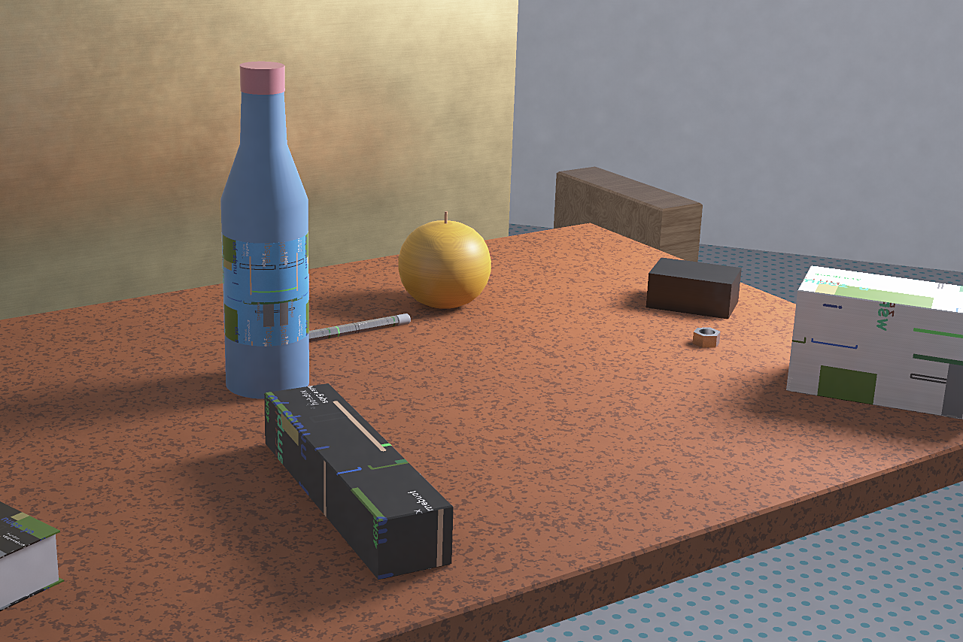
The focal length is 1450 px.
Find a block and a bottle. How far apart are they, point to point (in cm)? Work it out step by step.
Block: pixel (694, 288), depth ≈ 122.1 cm
Bottle: pixel (265, 246), depth ≈ 98.9 cm
Difference across the image ≈ 32.7 cm
Depth difference = 122.1 - 98.9 = 23.2 cm
Distance = √(difference across the image² + depth difference²) = √(32.7² + 23.2²) = 40.1 cm
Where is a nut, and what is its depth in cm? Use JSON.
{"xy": [706, 337], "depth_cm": 115.1}
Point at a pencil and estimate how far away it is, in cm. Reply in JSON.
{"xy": [359, 327], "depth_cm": 115.4}
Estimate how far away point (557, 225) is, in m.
2.99
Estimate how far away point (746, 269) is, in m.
3.78
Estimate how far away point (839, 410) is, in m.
1.04
